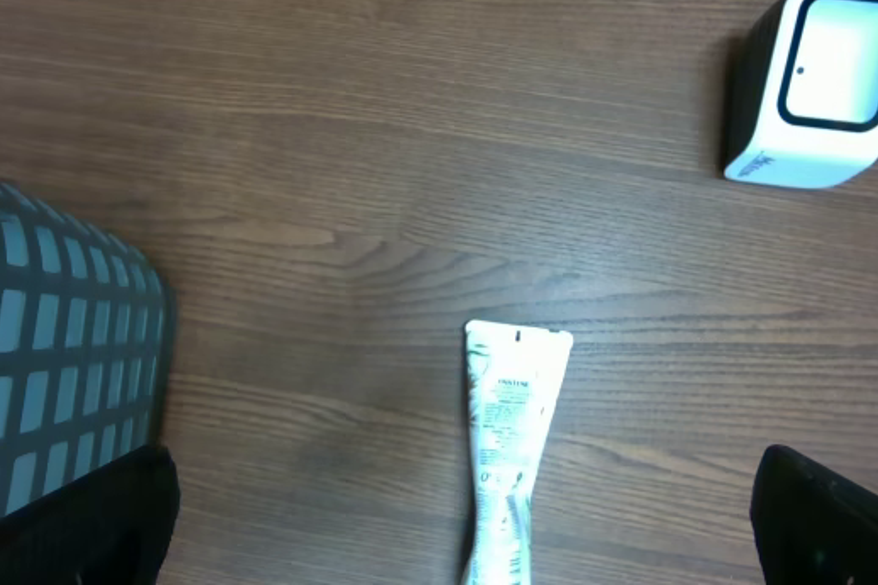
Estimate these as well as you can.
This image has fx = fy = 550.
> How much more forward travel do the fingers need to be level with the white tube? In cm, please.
25.9
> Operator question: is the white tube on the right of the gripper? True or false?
true
